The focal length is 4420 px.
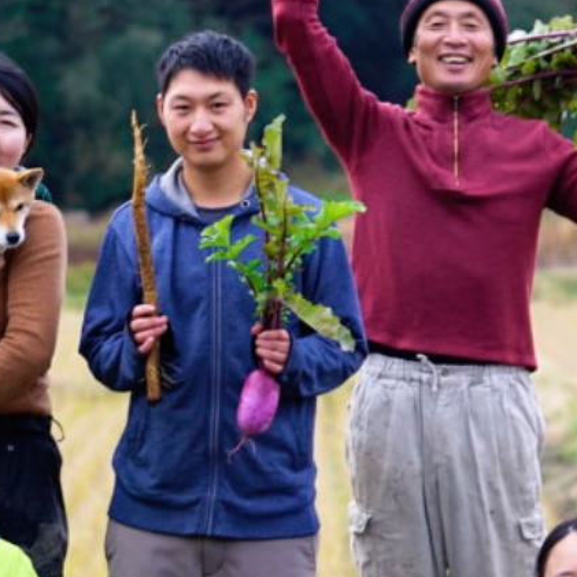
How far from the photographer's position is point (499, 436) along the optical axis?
11996mm

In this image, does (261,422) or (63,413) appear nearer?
(261,422)

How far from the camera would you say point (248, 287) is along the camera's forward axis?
11458mm

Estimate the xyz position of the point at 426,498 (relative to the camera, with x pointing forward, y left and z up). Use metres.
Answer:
(12.06, -0.38, -0.57)

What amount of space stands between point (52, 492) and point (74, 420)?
30332 mm

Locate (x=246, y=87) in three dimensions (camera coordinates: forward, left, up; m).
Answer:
(11.74, 0.11, 0.53)

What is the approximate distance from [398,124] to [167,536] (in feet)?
5.33

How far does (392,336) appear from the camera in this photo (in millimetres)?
12138

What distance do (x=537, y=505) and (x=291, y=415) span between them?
1086mm

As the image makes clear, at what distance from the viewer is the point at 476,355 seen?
12056mm

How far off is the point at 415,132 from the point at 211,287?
1.14 metres

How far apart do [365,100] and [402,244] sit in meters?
0.44

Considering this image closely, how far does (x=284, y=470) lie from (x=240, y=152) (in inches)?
33.3

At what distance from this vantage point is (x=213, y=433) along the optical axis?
11.3 metres

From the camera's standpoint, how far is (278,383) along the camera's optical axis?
1126cm

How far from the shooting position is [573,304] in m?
71.8

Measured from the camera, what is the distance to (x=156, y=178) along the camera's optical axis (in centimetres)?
1204

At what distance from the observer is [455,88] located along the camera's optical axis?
12.3 metres

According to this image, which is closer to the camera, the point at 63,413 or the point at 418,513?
the point at 418,513

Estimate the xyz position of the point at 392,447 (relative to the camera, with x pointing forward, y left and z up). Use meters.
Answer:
(12.03, -0.28, -0.43)
